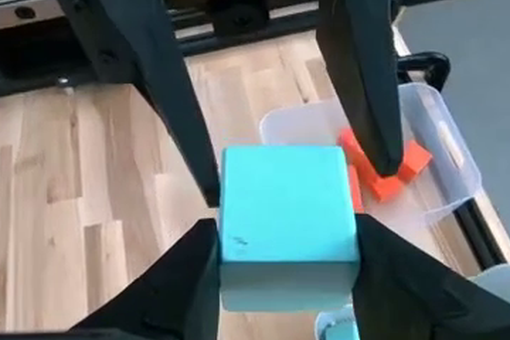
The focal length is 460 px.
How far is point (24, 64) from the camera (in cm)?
16.8
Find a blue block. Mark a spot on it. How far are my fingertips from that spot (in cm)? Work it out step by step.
Where the fingertips would meet: pixel (281, 237), depth ~ 10.9 cm
Blue block: pixel (288, 227), depth ~ 10.0 cm
Forward = object depth - fingertip depth = 10.0 - 10.9 = -0.9 cm
Right of the fingertips ~ 0.1 cm
Down from the fingertips ~ -0.4 cm
Distance = sqrt(forward**2 + right**2 + down**2) = sqrt((-0.9)**2 + 0.1**2 + (-0.4)**2) = 1.0 cm
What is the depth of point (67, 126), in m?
0.60
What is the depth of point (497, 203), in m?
1.45
